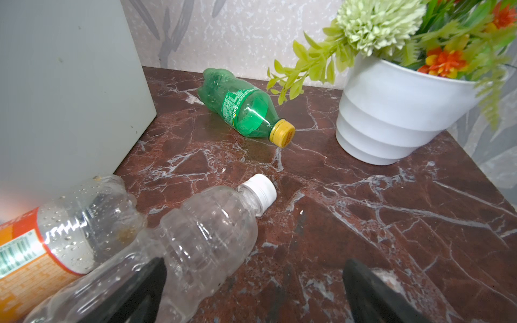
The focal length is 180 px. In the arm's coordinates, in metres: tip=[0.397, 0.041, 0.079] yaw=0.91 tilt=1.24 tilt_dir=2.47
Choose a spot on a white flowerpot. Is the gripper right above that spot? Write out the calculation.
White flowerpot: at (391, 111)
Spot straight below the gripper: (246, 296)
Offset right in the picture ≈ 0.139 m
Offset up in the picture ≈ 0.128 m
Picture right, in the arm's axes = (cos(yaw), sin(yaw)) = (cos(0.91), sin(0.91)) = (0.614, 0.790)
Picture up, in the arm's axes = (-sin(yaw), cos(yaw)) = (-0.790, 0.614)
Move = offset right × picture right + offset up × picture up = 0.139 × (0.614, 0.790) + 0.128 × (-0.790, 0.614) = (-0.016, 0.188) m
Target = tip + move = (0.397, 0.041) + (-0.016, 0.188) = (0.381, 0.229) m
Distance to move = √((-0.016)² + 0.188²) = 0.189 m
Lined up (within 0.02 m)? 0.189 ≥ 0.02, so no
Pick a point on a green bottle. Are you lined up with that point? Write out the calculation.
Green bottle: at (243, 109)
Spot straight below the gripper: (246, 296)
Offset right in the picture ≈ -0.007 m
Offset up in the picture ≈ 0.174 m
Picture right, in the arm's axes = (cos(yaw), sin(yaw)) = (cos(0.91), sin(0.91)) = (0.614, 0.790)
Picture up, in the arm's axes = (-sin(yaw), cos(yaw)) = (-0.790, 0.614)
Move = offset right × picture right + offset up × picture up = -0.007 × (0.614, 0.790) + 0.174 × (-0.790, 0.614) = (-0.142, 0.101) m
Target = tip + move = (0.397, 0.041) + (-0.142, 0.101) = (0.255, 0.142) m
Distance to move = √((-0.142)² + 0.101²) = 0.174 m
Lined up (within 0.02 m)? 0.174 ≥ 0.02, so no
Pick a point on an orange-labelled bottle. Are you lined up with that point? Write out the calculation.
Orange-labelled bottle: at (41, 243)
Spot straight below the gripper: (246, 296)
Offset right in the picture ≈ -0.126 m
Offset up in the picture ≈ 0.016 m
Picture right, in the arm's axes = (cos(yaw), sin(yaw)) = (cos(0.91), sin(0.91)) = (0.614, 0.790)
Picture up, in the arm's axes = (-sin(yaw), cos(yaw)) = (-0.790, 0.614)
Move = offset right × picture right + offset up × picture up = -0.126 × (0.614, 0.790) + 0.016 × (-0.790, 0.614) = (-0.090, -0.090) m
Target = tip + move = (0.397, 0.041) + (-0.090, -0.090) = (0.307, -0.049) m
Distance to move = √((-0.090)² + (-0.090)²) = 0.127 m
Lined up (within 0.02 m)? 0.127 ≥ 0.02, so no
